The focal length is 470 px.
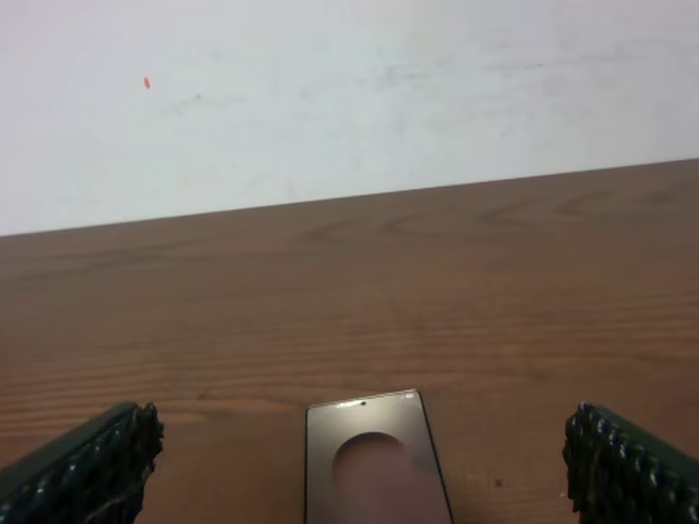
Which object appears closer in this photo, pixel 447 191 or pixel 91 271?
pixel 91 271

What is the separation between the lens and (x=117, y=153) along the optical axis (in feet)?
1.90

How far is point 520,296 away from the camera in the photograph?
401 millimetres

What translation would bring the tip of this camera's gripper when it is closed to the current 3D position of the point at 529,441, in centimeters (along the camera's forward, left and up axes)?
(18.3, -10.6, -7.4)

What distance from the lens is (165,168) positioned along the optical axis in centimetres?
58.9

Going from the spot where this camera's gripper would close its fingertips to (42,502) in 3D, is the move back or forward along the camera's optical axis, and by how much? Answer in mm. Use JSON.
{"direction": "back", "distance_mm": 29}

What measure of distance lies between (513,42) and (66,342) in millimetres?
552

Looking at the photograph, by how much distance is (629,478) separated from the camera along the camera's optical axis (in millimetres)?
75

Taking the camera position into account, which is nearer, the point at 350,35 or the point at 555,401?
the point at 555,401

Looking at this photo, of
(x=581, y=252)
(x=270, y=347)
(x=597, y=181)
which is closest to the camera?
(x=270, y=347)

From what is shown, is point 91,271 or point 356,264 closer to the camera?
point 356,264

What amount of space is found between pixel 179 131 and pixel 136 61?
0.09 metres

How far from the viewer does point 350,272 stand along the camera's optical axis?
1.508 ft

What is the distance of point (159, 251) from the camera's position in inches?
21.39

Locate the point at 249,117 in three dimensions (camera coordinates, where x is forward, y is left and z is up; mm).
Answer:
(561, 117, 171)

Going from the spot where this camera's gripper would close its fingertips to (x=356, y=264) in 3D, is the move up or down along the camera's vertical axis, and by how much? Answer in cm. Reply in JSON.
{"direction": "up", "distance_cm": 3.2}

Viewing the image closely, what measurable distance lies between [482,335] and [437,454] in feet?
0.38

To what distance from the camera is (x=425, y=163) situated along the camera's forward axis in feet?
1.97

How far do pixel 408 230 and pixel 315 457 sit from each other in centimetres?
29.5

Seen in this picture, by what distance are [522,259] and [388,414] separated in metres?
0.23

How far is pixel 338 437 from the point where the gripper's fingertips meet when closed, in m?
0.21

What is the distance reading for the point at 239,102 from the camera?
55.3 cm

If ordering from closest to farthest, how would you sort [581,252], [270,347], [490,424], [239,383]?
[490,424] < [239,383] < [270,347] < [581,252]

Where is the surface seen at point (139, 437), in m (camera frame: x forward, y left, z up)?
(0.094, 0.041, -0.034)

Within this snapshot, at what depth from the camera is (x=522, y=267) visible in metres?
0.44

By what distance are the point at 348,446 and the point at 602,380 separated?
0.17 meters

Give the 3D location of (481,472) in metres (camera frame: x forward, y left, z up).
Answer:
(0.265, -0.075, -0.120)
